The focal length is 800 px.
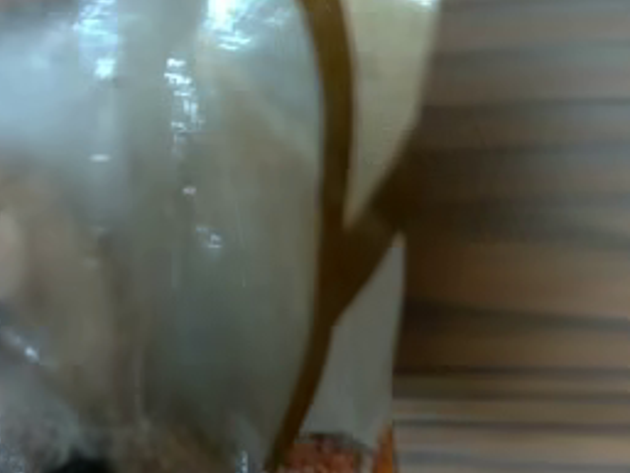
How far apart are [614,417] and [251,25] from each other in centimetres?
7.5

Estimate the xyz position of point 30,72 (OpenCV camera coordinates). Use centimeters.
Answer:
(-3.6, -2.1, 11.0)

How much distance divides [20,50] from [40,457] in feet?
0.17

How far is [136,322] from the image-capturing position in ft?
0.35

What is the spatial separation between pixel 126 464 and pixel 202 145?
41 millimetres

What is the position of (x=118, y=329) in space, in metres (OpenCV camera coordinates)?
(-0.024, 0.012, 0.107)

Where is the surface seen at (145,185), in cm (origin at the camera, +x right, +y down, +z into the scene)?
(-2.1, -0.7, 10.7)

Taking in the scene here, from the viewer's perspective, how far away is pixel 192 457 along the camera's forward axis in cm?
10.4

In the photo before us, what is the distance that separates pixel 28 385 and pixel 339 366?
3.8 cm

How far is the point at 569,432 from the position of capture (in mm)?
113

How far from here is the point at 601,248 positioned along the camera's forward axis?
0.11 m

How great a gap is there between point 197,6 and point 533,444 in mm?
77

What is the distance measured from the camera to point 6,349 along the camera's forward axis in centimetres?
10.8

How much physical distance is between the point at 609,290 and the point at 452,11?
0.05 meters

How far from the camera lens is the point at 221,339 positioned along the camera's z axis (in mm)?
105

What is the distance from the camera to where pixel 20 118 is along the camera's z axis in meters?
0.11

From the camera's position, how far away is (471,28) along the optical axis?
0.362ft

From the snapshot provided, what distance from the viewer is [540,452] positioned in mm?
114
